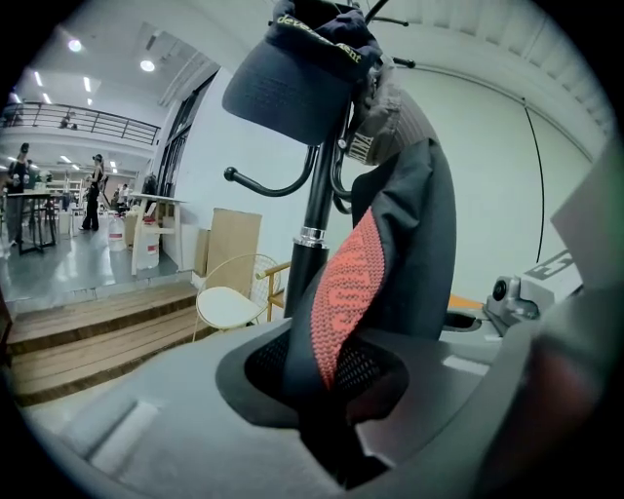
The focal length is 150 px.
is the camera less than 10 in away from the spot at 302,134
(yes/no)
yes
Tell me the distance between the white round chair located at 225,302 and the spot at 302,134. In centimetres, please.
94.7 cm
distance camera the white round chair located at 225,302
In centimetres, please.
78.4 cm
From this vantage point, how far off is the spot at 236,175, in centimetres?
18.6 cm
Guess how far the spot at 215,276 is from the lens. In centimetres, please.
124.4 cm
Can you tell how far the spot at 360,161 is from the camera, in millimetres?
196 mm
